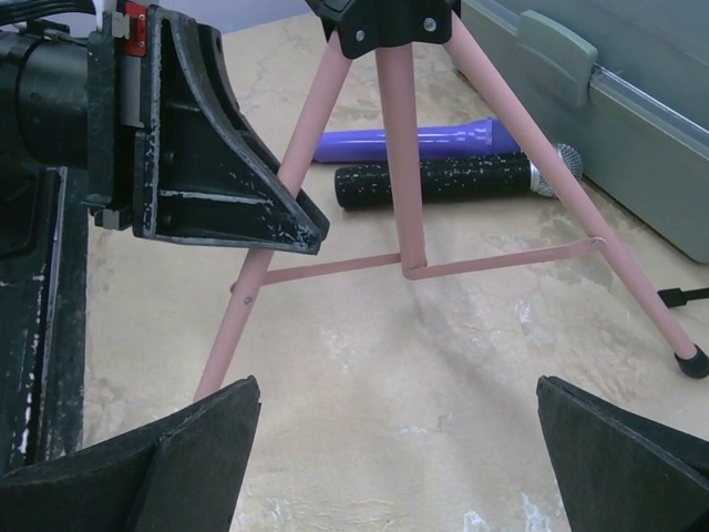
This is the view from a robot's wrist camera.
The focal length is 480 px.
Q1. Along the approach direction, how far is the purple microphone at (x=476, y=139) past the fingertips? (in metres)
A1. approx. 0.357 metres

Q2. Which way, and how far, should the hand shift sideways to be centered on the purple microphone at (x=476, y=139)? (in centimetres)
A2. right by 7.8 centimetres

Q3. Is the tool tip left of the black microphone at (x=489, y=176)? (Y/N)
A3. Y

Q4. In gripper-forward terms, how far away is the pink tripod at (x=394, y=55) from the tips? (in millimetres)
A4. approx. 164 millimetres

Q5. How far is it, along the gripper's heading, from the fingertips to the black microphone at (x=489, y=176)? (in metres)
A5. approx. 0.310 metres

